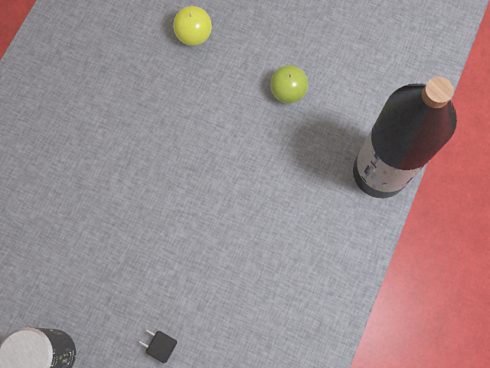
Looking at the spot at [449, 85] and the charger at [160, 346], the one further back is the charger at [160, 346].
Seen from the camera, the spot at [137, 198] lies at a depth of 92.0 cm.
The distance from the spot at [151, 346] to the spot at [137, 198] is 22.9 cm.
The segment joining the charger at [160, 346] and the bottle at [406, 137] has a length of 45.8 cm.
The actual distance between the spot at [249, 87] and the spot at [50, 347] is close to 50.3 cm.
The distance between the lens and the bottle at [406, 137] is 68.0 cm.
